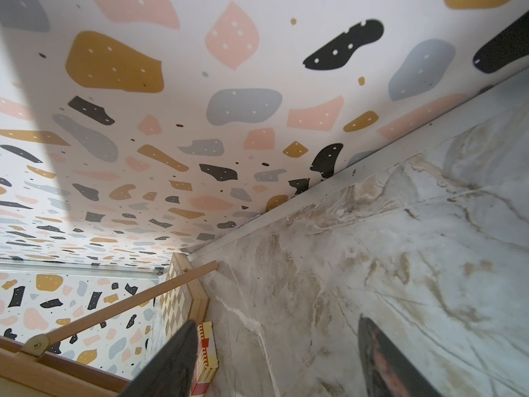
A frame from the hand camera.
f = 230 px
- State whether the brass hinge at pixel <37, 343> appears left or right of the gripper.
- Left.
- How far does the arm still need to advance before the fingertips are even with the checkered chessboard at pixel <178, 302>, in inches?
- 9.6 in.
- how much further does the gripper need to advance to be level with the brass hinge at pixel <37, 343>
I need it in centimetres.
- 9.3 cm.
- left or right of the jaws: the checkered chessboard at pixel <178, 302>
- Left.
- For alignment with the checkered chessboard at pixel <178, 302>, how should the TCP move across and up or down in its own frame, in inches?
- 7.6 in to the left, then 10.5 in down.
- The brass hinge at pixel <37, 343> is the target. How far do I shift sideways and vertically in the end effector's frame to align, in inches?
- 10.4 in to the left, then 6.0 in down.
